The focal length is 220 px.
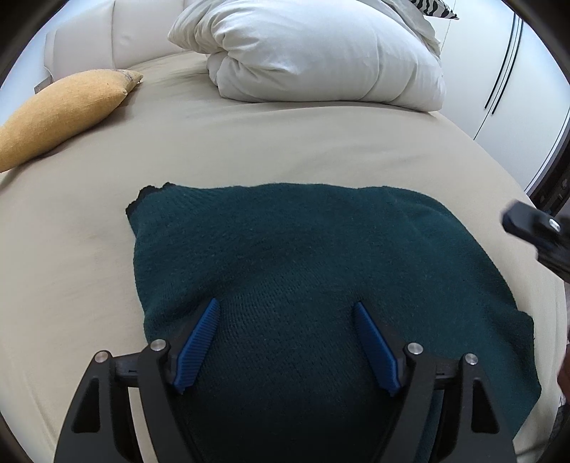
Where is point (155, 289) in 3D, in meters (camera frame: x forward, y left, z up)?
(0.106, 0.073, -0.026)

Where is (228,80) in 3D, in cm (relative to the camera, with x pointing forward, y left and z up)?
(28.1, 9.4, 27.4)

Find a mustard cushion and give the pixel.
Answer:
[60,114]

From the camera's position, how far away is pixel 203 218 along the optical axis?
0.428ft

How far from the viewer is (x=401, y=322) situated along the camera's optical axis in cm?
10.9

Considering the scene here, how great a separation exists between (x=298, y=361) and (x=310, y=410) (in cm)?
2.6

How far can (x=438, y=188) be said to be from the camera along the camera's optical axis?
22.7 centimetres

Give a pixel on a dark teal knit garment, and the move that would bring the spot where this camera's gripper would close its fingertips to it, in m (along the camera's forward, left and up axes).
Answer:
[303, 256], offset (-0.005, -0.011, 0.027)

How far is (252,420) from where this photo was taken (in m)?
0.07

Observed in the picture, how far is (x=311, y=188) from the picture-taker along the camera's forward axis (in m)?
0.16

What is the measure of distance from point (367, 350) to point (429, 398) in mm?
46

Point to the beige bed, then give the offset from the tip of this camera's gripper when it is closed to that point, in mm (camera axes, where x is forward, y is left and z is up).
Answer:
(249, 142), offset (82, 38, 143)

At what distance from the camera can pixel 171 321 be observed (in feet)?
0.32

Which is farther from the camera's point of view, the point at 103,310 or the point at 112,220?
the point at 112,220

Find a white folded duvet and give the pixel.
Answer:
(320,53)

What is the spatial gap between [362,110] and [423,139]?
13.1cm

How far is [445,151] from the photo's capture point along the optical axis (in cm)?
32.2

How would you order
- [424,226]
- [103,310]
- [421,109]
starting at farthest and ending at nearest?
[421,109] > [424,226] > [103,310]

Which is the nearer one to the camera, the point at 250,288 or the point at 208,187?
the point at 250,288

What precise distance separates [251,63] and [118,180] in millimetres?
247

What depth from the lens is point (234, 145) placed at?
20.6cm
